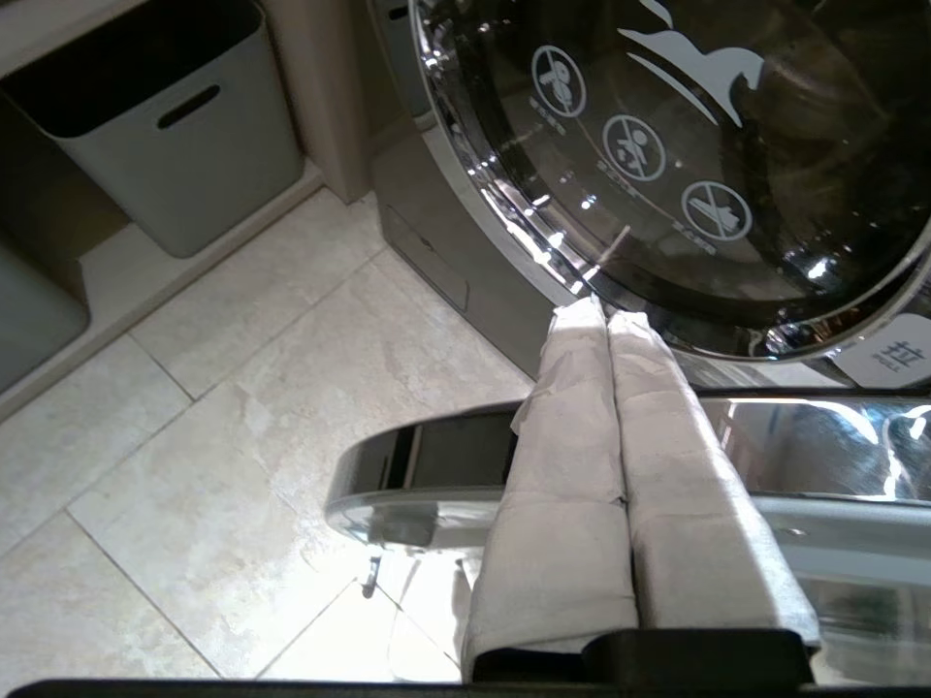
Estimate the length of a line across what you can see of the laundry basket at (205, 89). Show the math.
Actual span ≈ 24.1 cm
Opposite edges: (89, 173), (269, 44)
Apparent span = √((269 − 89)² + (173 − 44)²) = 221 px
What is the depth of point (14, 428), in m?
0.846
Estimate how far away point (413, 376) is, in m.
0.961
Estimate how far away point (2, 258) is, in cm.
67.9
